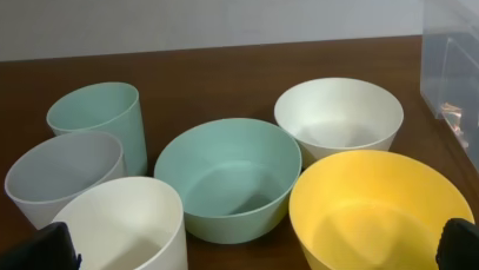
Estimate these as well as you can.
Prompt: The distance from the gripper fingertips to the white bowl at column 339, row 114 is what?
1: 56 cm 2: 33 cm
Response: 2

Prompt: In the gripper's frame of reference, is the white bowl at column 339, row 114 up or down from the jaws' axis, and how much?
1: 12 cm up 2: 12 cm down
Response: 2

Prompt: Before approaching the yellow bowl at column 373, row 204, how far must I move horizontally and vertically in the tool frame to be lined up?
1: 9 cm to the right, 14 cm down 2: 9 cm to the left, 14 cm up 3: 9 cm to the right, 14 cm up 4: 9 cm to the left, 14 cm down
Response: 1

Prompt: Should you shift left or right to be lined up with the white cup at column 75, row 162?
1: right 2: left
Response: 2

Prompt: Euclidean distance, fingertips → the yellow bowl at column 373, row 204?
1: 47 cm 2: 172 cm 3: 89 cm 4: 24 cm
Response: 4

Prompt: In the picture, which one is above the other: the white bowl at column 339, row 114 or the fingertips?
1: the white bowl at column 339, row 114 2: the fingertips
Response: 1

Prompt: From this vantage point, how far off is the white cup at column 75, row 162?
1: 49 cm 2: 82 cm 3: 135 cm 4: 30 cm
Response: 4

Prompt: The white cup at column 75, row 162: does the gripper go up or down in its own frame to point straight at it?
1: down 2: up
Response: 1

